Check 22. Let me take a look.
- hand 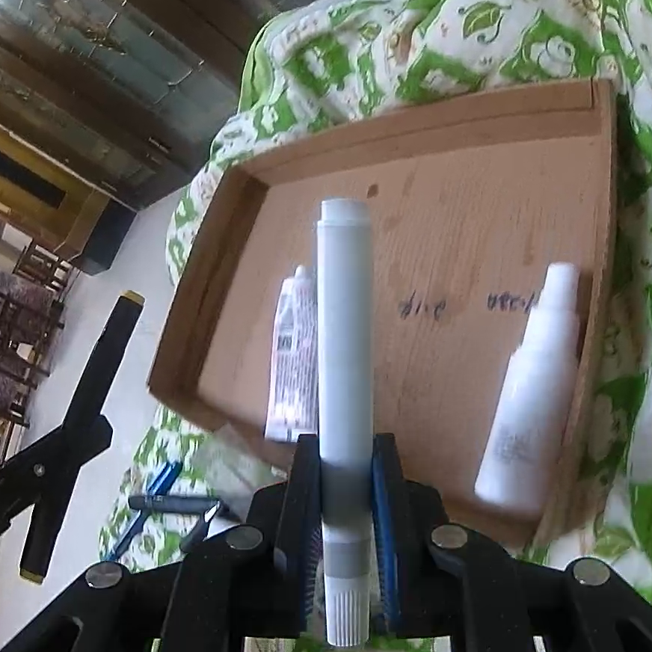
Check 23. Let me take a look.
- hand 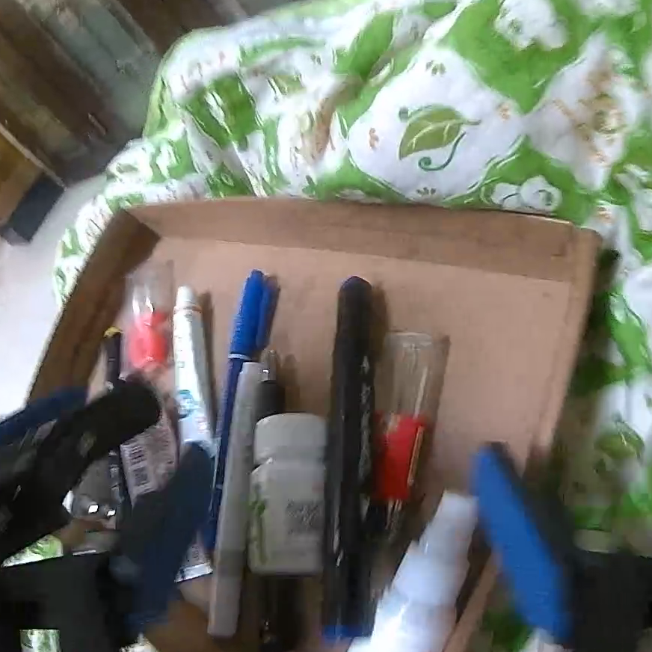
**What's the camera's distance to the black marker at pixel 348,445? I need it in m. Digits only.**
0.151

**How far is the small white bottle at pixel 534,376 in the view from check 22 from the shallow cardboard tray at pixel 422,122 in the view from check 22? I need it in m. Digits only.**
0.168

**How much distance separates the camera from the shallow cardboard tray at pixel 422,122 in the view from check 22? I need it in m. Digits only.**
0.252

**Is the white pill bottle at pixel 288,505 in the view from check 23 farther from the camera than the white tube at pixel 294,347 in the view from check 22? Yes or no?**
no

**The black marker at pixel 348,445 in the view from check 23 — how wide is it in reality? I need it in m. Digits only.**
0.016

